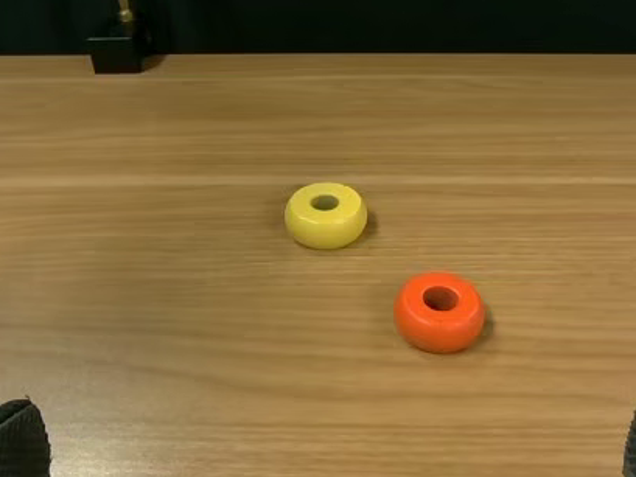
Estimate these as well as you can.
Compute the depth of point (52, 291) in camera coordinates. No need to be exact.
It's about 34 cm away.
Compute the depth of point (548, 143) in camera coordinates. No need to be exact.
It's about 45 cm away.
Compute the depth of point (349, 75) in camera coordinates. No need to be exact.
It's about 55 cm away.
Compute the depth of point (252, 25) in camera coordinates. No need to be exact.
It's about 70 cm away.
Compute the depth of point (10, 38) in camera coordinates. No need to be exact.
It's about 73 cm away.
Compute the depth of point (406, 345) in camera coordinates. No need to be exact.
It's about 30 cm away.
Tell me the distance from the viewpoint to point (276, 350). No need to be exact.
About 30 cm from the camera.
